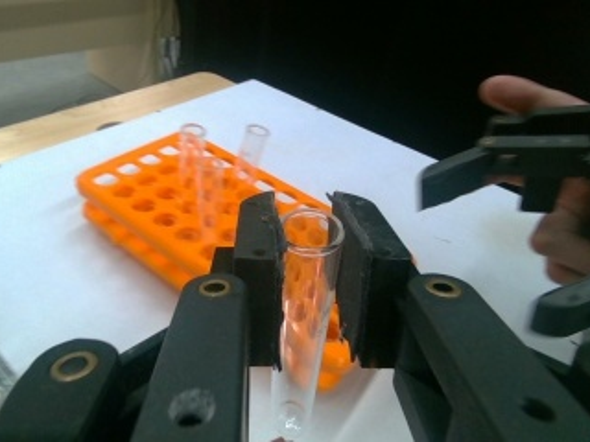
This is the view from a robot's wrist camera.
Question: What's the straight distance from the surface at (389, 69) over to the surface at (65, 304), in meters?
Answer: 1.066

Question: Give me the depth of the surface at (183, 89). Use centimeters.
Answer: 60.8

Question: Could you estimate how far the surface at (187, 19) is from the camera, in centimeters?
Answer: 134.7

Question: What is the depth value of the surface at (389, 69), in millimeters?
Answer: 1120

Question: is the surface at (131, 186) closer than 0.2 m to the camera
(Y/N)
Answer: N

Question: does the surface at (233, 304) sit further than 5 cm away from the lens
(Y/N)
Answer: Y

